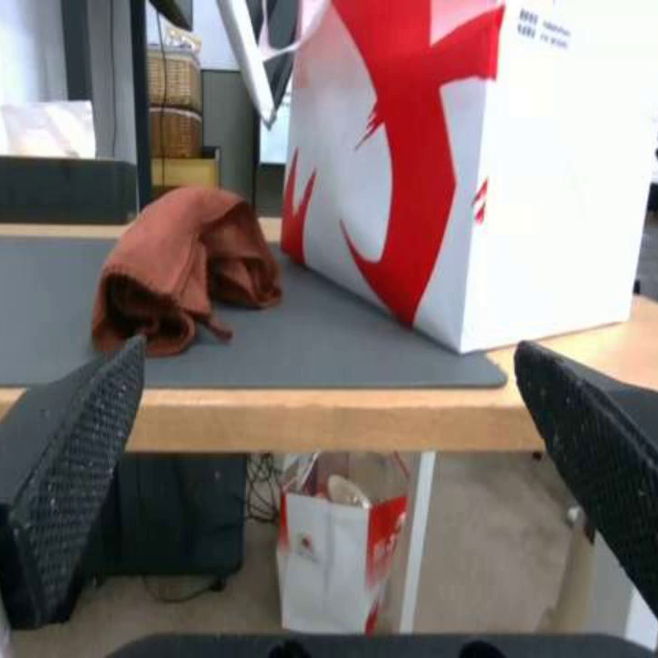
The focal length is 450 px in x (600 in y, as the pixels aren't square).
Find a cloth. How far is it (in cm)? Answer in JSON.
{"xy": [194, 249], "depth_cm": 31.7}
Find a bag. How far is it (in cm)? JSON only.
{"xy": [473, 135], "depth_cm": 27.3}
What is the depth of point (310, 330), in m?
0.333
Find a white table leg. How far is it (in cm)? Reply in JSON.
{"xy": [416, 533], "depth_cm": 99.8}
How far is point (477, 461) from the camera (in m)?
1.662
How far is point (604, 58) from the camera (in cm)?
31.0
